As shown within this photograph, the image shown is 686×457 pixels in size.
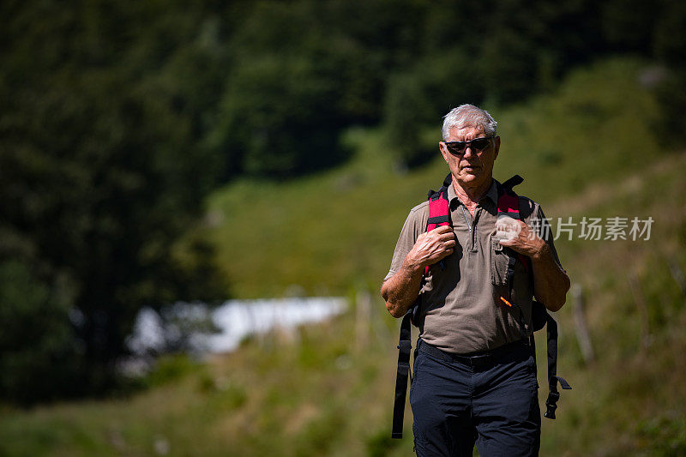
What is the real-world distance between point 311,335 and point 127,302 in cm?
2593

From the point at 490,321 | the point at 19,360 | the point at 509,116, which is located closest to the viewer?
the point at 490,321

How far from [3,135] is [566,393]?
1846 inches

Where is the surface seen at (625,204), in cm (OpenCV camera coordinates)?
(653, -56, 3098)

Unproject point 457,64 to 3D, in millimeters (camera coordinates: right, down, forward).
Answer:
(4985, -7132, 58344)

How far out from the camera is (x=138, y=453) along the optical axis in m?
31.5

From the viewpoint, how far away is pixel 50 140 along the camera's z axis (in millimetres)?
62812

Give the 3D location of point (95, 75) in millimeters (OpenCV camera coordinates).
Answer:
(-14725, -9085, 79750)

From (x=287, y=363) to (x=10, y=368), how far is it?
1523cm

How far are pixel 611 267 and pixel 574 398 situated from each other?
21.6 ft

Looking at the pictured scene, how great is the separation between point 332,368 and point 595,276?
503 inches

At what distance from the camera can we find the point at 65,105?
65.6 m

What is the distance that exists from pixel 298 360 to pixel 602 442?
79.8 feet

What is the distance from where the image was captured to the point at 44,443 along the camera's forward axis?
32.6 metres

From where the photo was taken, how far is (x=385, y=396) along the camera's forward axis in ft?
83.8

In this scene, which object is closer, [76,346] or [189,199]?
[76,346]

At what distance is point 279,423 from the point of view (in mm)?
31375

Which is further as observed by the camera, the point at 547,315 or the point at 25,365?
the point at 25,365

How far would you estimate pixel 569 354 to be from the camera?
64.9 feet

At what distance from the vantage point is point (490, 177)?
6895mm

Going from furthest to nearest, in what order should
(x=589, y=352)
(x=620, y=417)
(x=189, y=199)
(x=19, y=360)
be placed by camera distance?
1. (x=189, y=199)
2. (x=19, y=360)
3. (x=589, y=352)
4. (x=620, y=417)

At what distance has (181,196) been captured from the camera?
76375 mm

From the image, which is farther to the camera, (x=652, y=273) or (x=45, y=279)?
(x=45, y=279)
